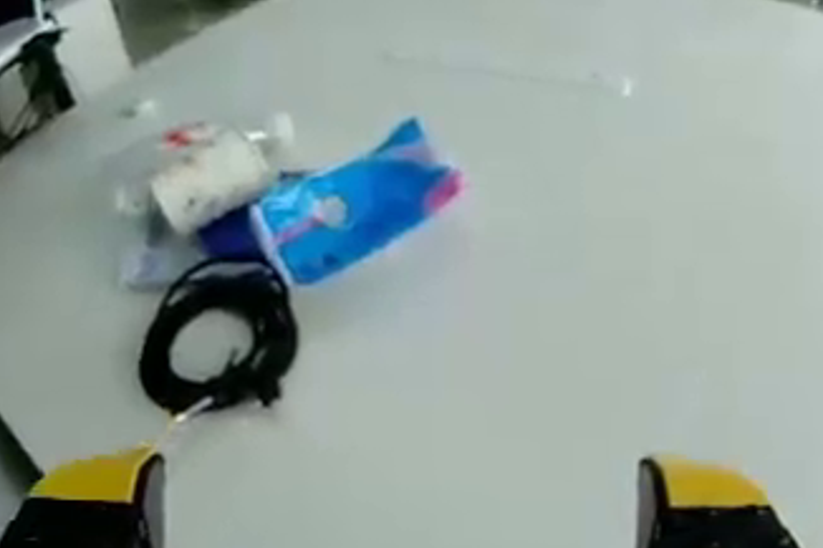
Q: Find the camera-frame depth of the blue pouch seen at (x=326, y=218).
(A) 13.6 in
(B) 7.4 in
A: A
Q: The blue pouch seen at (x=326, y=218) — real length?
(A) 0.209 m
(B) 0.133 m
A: B
